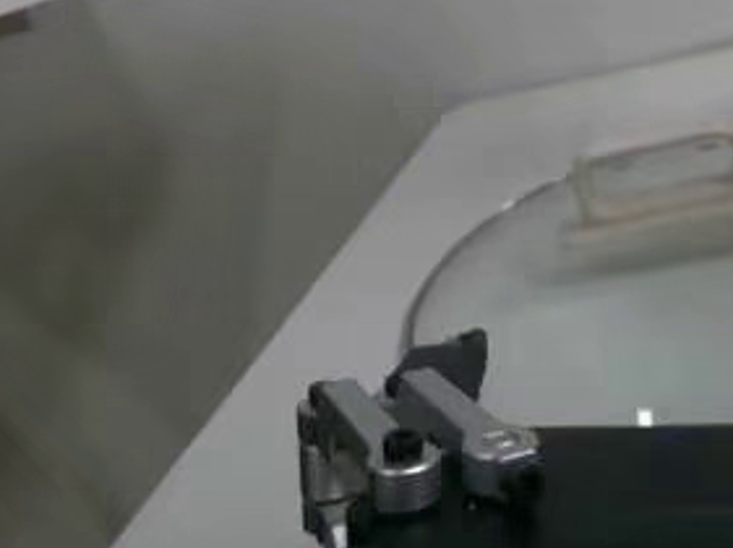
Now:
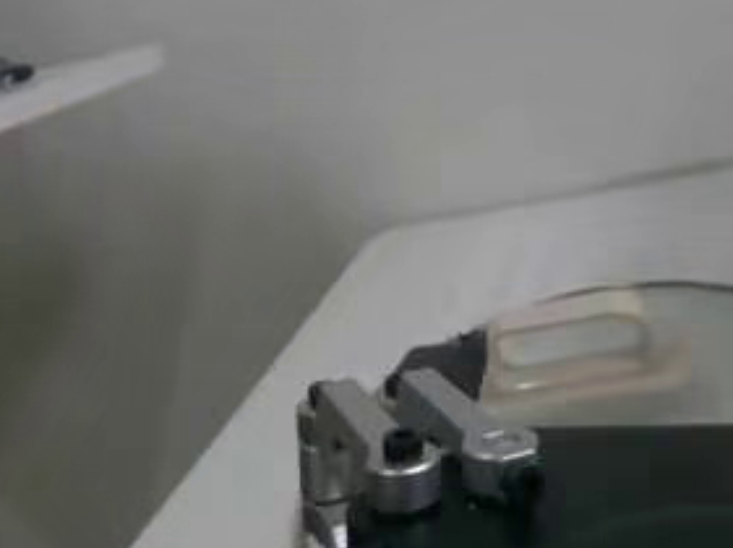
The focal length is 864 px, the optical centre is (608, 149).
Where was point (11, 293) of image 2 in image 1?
[104, 173]
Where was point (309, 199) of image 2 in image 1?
[383, 74]
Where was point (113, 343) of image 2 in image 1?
[201, 220]
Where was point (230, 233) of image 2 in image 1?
[308, 110]
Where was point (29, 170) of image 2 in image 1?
[114, 52]
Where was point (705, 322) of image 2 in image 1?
out of view
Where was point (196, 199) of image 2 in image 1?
[274, 76]
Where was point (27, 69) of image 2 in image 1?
out of view
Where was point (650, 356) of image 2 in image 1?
out of view
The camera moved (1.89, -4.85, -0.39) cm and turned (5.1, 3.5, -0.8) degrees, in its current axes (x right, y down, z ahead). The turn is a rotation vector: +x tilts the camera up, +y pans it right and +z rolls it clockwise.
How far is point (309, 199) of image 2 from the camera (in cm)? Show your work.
Match in image 1: (383, 74)
Lens distortion: small
With the camera's turn undone = (383, 74) rotated by (-5.1, -3.5, 0.8) degrees = (327, 147)
Disparity in y = 147 - 199 = -52 px
Pixels from centre = 147 - 149 = -2 px
Depth = (focal length · move down - pixels from centre · move ahead) / disparity = (864 · (-4.85) - (-2) · (-0.39)) / (-52) = (-4190.4 - 0.78) / (-52) = -4191.18 / (-52) = 80.6 cm
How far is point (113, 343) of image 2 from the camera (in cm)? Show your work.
Match in image 1: (201, 220)
Lens distortion: small
With the camera's turn undone = (201, 220) rotated by (-5.1, -3.5, 0.8) degrees = (128, 295)
Disparity in y = 295 - 343 = -48 px
Pixels from centre = 295 - 149 = 146 px
Depth = (focal length · move down - pixels from centre · move ahead) / disparity = (864 · (-4.85) - 146 · (-0.39)) / (-48) = (-4190.4 - (-56.94)) / (-48) = -4133.46 / (-48) = 86.1 cm
